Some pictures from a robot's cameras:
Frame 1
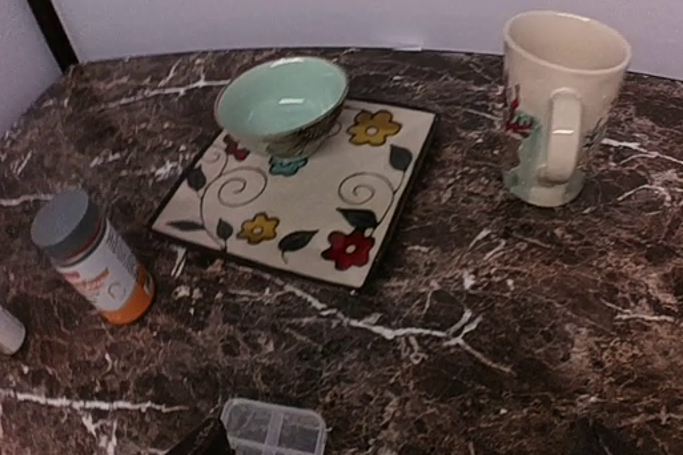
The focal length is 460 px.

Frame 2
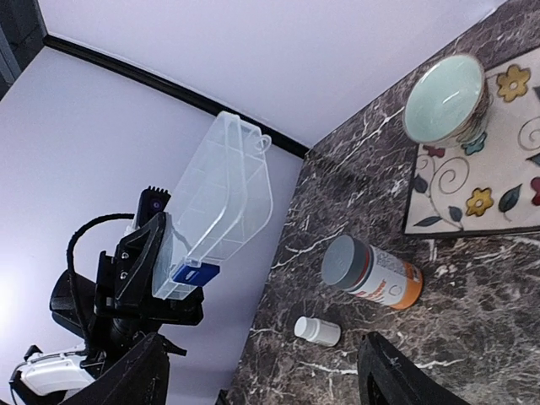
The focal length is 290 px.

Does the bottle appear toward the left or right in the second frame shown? right
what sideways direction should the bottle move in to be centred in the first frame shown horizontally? right
